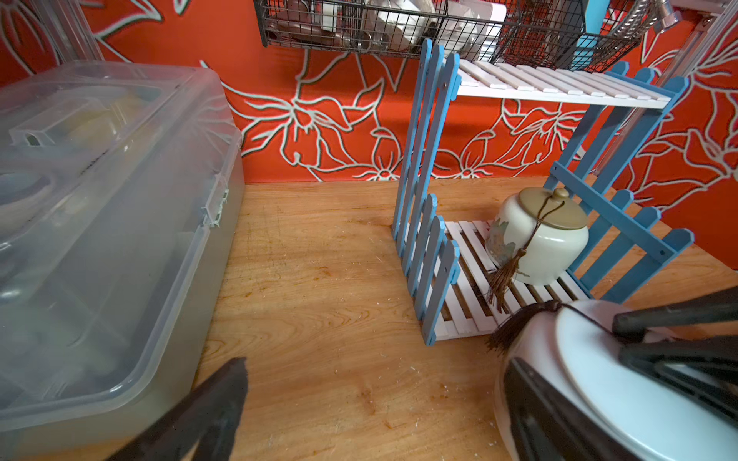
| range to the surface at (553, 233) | 36.5 cm |
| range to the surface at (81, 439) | 22.2 cm |
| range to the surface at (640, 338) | 21.9 cm |
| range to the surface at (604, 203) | 38.3 cm |
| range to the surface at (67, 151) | 19.5 cm |
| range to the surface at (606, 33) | 40.3 cm |
